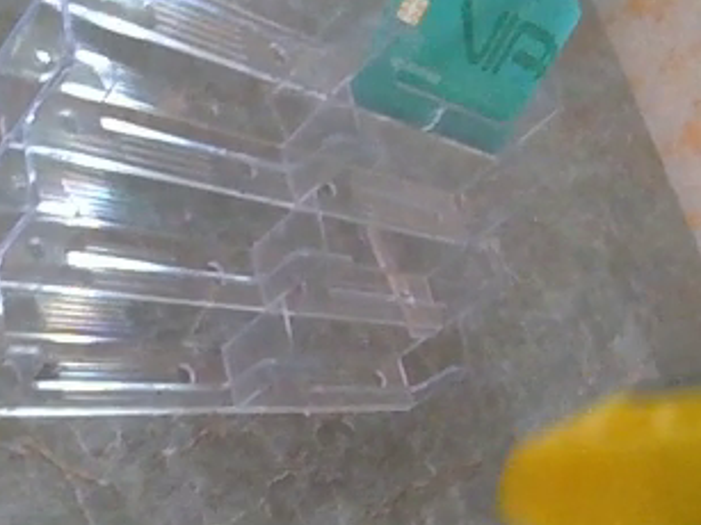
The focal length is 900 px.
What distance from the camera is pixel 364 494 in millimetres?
313

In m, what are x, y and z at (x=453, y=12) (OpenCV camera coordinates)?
(0.030, -0.074, 0.280)

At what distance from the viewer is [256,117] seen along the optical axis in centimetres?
25.1

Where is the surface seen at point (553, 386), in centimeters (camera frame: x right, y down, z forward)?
(9.9, 6.2, 46.2)

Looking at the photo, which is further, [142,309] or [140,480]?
[142,309]

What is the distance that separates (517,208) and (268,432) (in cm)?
27.3

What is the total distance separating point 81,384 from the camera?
9.37 inches

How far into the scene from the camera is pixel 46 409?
226 millimetres

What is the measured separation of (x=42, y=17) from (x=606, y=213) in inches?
19.55

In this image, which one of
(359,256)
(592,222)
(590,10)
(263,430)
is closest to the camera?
(263,430)

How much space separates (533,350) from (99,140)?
30.0cm

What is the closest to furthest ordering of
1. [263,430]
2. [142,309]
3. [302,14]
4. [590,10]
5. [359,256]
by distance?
[302,14], [142,309], [263,430], [359,256], [590,10]

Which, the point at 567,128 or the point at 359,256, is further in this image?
the point at 567,128

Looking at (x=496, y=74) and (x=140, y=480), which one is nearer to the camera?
(x=140, y=480)

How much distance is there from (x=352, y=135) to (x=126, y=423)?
4.37 inches

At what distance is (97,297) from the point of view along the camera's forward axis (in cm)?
25.6

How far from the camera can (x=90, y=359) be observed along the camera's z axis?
0.244 m

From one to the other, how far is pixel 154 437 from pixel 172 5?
4.66 inches

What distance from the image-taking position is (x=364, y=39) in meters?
0.265

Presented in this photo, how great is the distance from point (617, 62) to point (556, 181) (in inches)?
10.85

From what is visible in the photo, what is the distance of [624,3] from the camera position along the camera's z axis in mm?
891

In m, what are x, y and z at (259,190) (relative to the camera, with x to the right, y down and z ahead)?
(-0.027, -0.021, 0.261)

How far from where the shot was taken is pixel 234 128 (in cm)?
24.7
